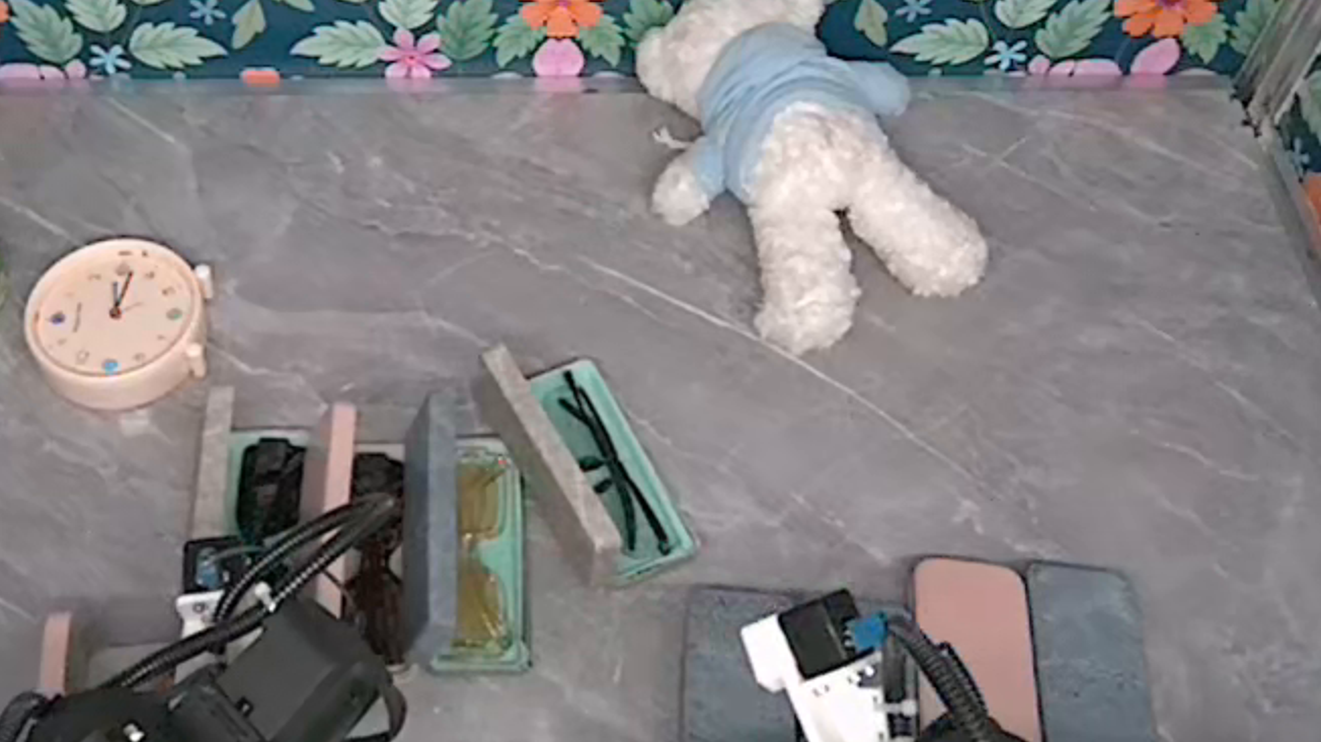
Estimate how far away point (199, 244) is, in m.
1.129
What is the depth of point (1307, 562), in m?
0.963
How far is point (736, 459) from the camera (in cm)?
101.0
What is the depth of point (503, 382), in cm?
94.9
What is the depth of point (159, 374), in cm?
101.7
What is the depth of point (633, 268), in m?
1.108
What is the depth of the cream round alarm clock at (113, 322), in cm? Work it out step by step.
Actual size ≈ 13.1 cm
Opposite edges: (21, 322), (205, 322)
Size in pixels = 205 - 21 = 184 px
Focal length ≈ 1480 px
Depth = focal length · actual size / size in pixels = 1480 · 13.1 / 184 = 105.4 cm
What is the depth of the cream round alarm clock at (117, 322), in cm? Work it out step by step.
Actual size ≈ 13.2 cm
Opposite edges: (117, 234), (117, 410)
Size in pixels = 410 - 234 = 176 px
Depth = focal length · actual size / size in pixels = 1480 · 13.2 / 176 = 111.0 cm
